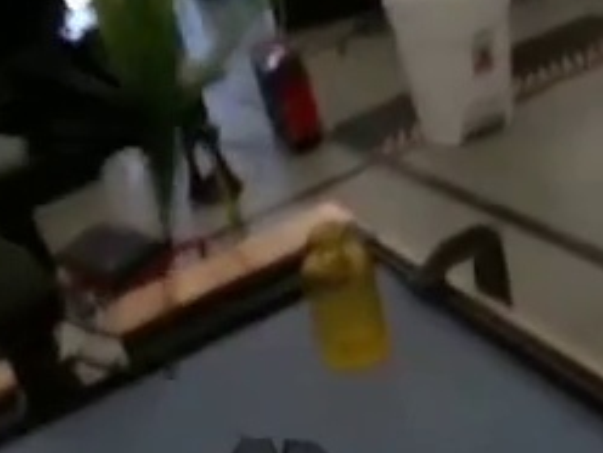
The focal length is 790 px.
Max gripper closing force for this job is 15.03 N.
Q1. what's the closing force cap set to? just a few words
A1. 15.03 N max

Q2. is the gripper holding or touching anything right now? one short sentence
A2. No, the gripper doesn't appear to be holding or touching anything.

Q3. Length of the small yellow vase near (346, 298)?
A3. 133 mm.

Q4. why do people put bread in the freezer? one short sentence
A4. Freezing bread slows mold and staling so it keeps longer.

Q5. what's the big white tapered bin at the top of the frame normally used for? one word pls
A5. Trash

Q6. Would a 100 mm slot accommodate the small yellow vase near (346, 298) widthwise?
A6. Yes.

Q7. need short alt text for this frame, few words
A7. Blurry view of a yellow container on a grey tabletop

